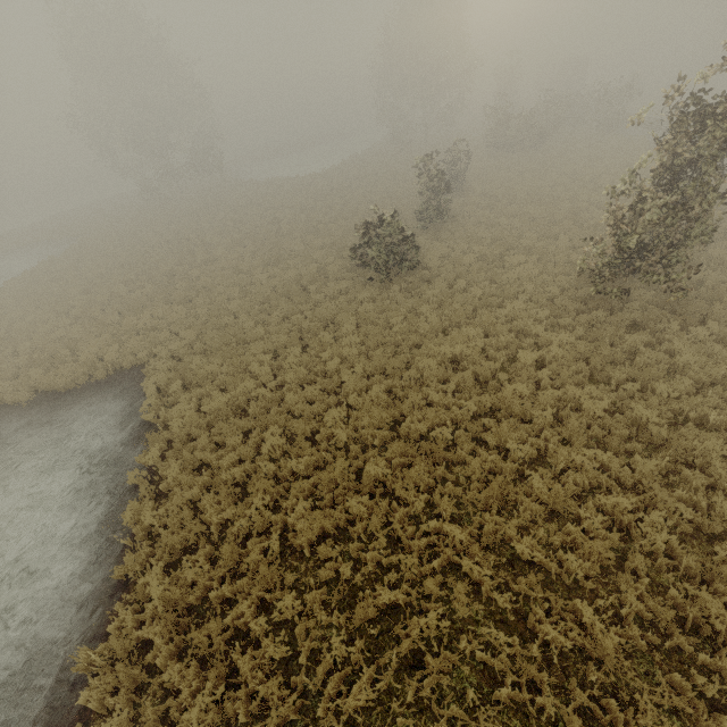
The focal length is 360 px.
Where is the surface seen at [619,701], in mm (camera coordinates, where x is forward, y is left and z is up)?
(5180, -3650, -4815)

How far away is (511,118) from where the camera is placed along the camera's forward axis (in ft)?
104

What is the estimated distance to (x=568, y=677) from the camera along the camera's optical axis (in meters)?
5.46

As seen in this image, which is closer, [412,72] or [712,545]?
[712,545]

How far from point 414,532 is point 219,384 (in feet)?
27.5

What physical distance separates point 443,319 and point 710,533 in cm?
867

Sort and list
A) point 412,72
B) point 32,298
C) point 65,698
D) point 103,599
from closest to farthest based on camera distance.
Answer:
1. point 65,698
2. point 103,599
3. point 32,298
4. point 412,72

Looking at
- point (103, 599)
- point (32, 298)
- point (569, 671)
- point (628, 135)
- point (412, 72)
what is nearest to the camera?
point (569, 671)

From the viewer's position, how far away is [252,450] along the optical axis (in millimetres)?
9594

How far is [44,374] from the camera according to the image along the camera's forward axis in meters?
15.2

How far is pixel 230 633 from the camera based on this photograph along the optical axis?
21.6ft

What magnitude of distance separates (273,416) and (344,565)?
4.63 m

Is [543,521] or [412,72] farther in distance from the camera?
[412,72]

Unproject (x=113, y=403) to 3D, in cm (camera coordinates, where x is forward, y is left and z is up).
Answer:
(1315, 906, -146)

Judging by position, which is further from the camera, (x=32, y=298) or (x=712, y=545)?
(x=32, y=298)

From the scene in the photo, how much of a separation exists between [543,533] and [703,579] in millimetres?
2502

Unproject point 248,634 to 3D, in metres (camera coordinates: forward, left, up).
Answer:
(6.61, 2.10, -4.92)

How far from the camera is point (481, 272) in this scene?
15.7 m

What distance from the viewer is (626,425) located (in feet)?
28.1

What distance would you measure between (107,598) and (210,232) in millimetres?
26999

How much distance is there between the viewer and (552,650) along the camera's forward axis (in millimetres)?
5738

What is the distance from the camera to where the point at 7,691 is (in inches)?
263
